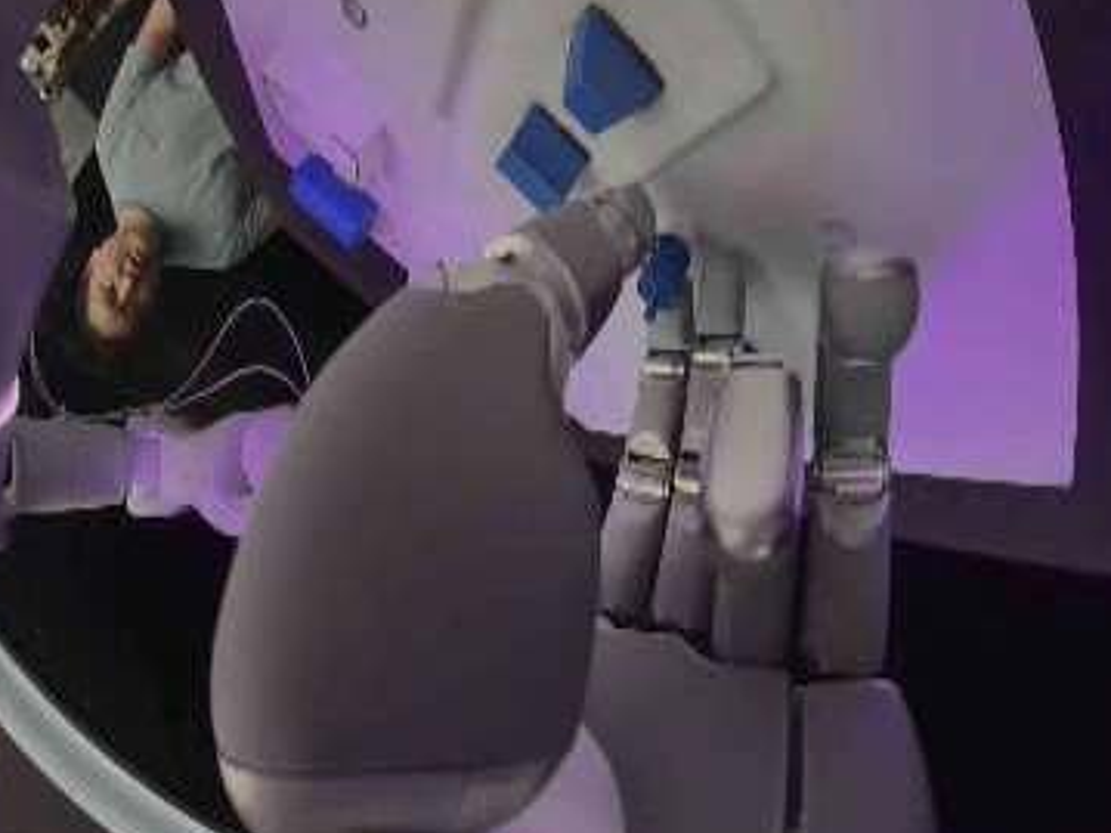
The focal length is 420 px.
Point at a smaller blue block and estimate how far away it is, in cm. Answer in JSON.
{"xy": [543, 162], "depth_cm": 11.2}
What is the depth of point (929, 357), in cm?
10.2
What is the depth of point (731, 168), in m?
0.102
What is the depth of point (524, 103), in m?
0.118
